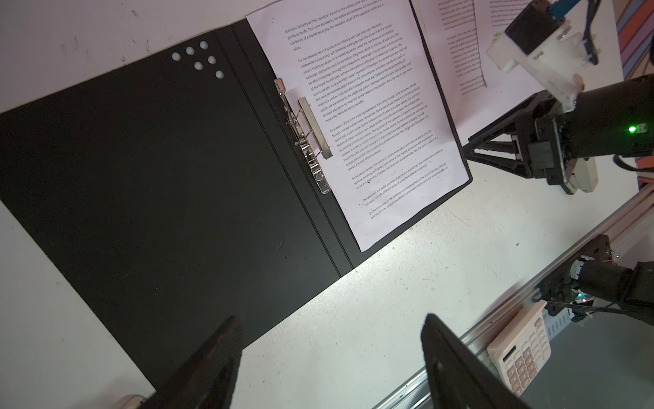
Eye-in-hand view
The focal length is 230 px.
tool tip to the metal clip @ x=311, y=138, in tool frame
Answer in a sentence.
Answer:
The three-part move needed to put the fingertips on the metal clip @ x=311, y=138 is 0.017 m left, 0.026 m up and 0.221 m forward.
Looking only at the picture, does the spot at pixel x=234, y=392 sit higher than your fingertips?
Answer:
No.
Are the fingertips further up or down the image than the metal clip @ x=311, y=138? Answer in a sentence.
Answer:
The fingertips are further down in the image.
